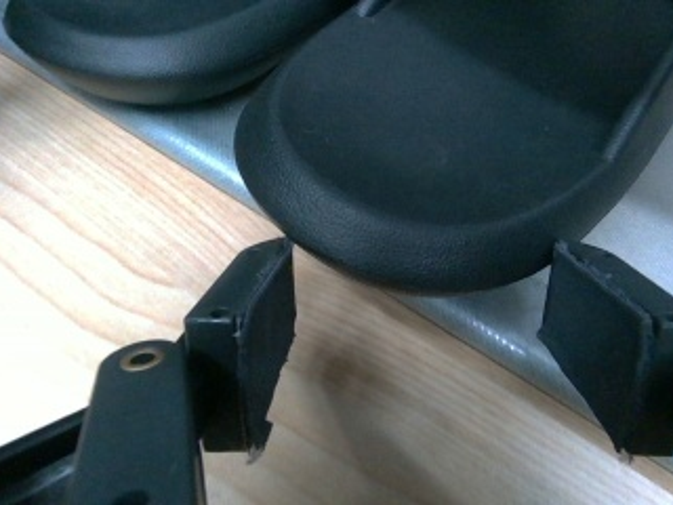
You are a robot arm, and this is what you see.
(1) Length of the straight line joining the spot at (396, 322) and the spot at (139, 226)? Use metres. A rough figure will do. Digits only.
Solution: 0.08
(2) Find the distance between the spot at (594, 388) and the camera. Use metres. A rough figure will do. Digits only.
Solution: 0.07
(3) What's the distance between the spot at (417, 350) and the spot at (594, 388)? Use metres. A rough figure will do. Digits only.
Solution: 0.05
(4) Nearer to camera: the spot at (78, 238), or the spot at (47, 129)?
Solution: spot at (78, 238)
